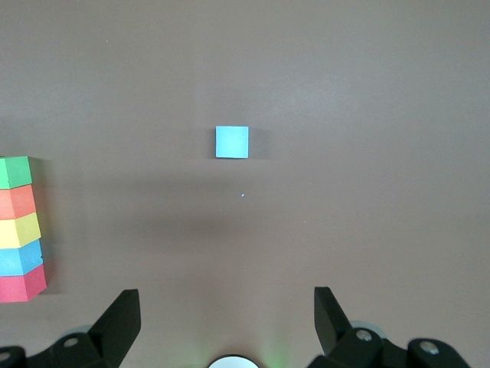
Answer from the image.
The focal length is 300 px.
To avoid crossing, the arm entering from the image's right edge should take which object, the yellow block at (19, 231) or the light blue block at (232, 138)? The light blue block.
If the photo were flipped horizontally, which side would the green block at (14, 168) be on, right or left? Right.
Exchanging the light blue block at (232, 138) with the orange block at (17, 205), does the light blue block at (232, 138) travel toward the image's left or right side? Left.
If the camera rolled a full turn around its lens axis, which side of the image would the green block at (14, 168) be on, left or right? Left.
Which side of the photo, bottom or top, should a crop start from so that the light blue block at (232, 138) disappears before the orange block at (17, 205)? Top.
